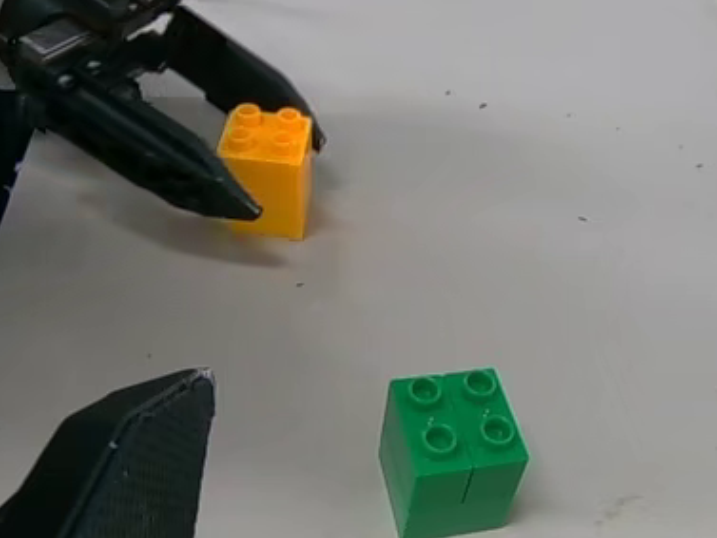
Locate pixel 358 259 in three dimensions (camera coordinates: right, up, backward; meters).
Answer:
(0.000, 0.003, -0.280)

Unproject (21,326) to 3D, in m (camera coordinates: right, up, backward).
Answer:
(-0.109, -0.019, -0.248)

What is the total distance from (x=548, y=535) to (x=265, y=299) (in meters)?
0.12

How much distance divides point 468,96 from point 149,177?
0.17 meters

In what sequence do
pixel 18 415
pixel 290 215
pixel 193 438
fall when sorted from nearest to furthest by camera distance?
pixel 193 438 < pixel 18 415 < pixel 290 215

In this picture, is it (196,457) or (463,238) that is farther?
(463,238)

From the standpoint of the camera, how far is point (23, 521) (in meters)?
0.07

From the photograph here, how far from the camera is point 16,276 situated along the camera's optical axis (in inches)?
10.35

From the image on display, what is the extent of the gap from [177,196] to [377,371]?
0.299 feet

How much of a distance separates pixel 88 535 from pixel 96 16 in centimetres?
23.0

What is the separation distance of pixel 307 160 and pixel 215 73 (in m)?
0.06

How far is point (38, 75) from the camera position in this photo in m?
0.25

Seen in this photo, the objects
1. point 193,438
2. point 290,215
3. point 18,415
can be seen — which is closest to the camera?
point 193,438

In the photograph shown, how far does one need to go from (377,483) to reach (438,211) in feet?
0.41

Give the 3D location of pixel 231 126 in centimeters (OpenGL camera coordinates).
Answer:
(-4.6, 5.2, -27.9)

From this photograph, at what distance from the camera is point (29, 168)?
30.4 cm

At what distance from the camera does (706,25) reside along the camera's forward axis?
0.45 m

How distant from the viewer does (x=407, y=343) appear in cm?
25.1

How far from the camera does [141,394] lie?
87mm

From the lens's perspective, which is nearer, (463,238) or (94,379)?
(94,379)

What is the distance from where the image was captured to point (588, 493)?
0.705 feet

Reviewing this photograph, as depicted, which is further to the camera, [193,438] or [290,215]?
[290,215]

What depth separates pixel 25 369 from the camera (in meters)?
0.23
